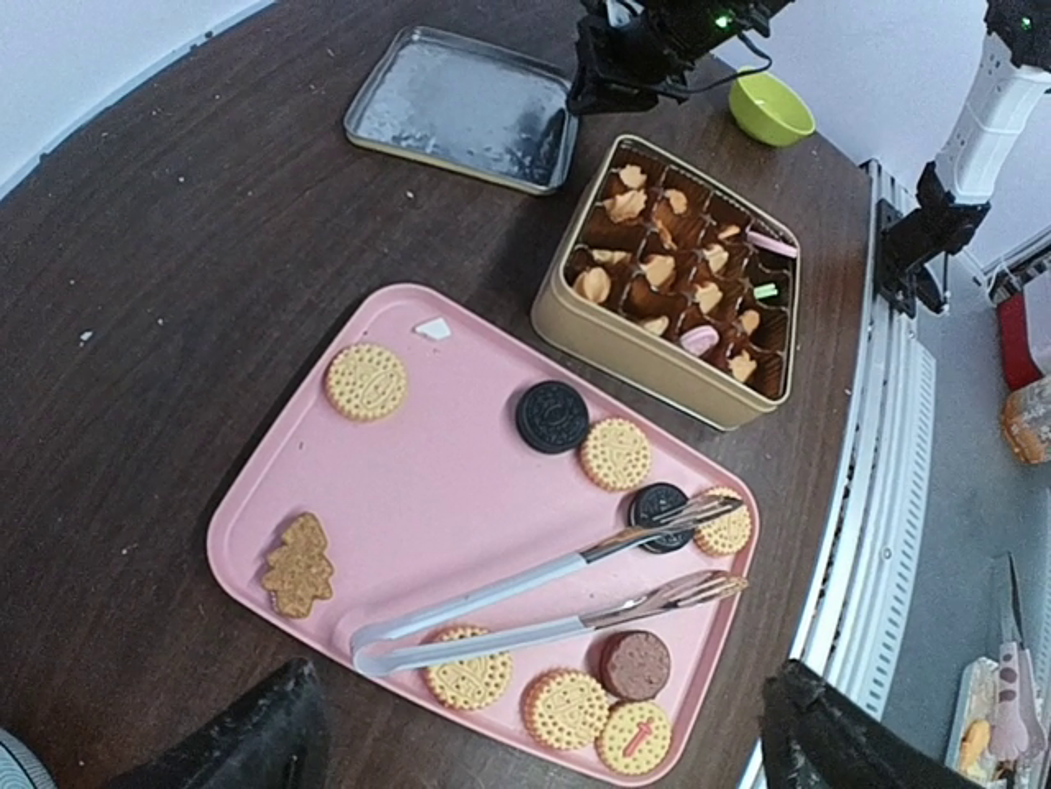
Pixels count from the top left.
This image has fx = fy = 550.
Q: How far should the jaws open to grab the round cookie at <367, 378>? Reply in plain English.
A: Measured across, the round cookie at <367, 378> comes to 0.048 m.
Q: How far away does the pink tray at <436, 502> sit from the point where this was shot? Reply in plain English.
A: Measured from the camera, the pink tray at <436, 502> is 0.311 m away.
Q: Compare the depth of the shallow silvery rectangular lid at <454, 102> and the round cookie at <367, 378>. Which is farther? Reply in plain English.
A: Of the shallow silvery rectangular lid at <454, 102> and the round cookie at <367, 378>, the one sitting further away is the shallow silvery rectangular lid.
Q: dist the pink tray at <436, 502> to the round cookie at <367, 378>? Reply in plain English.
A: The vector from the pink tray at <436, 502> to the round cookie at <367, 378> has a length of 0.082 m.
